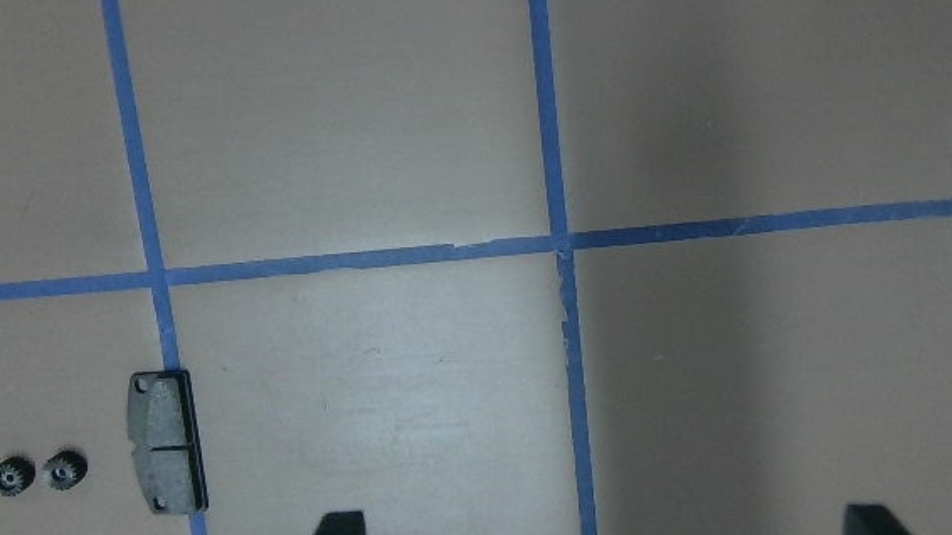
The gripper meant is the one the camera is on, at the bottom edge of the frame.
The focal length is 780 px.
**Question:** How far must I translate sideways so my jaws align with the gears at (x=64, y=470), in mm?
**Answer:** left: 305 mm

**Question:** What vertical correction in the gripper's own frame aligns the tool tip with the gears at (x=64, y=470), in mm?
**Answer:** down: 116 mm

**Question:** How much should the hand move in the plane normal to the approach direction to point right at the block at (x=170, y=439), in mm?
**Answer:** left: 234 mm, down: 93 mm

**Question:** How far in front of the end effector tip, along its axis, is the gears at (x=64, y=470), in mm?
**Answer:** approximately 302 mm

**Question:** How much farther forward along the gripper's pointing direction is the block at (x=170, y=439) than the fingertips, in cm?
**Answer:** approximately 29.2 cm

